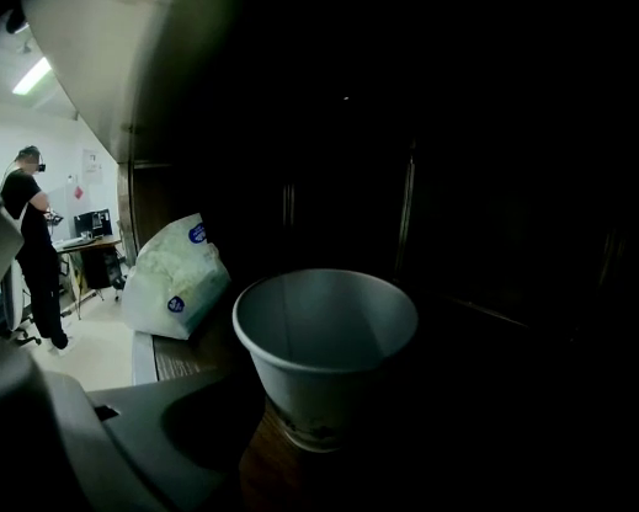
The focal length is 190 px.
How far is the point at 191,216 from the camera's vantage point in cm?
19.6

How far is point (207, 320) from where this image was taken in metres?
0.183

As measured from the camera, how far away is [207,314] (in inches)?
7.44

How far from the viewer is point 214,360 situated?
4.99 inches

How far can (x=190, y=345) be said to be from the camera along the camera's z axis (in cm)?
14.1

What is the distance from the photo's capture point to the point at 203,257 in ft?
0.706

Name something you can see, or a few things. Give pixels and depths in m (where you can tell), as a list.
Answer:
- white plastic bag [175,276]: 0.164 m
- person [30,243]
- white paper cup [325,339]
- wooden shelf board [188,356]: 0.128 m

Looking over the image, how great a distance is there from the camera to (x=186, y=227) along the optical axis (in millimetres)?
190

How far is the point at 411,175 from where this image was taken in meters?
0.271
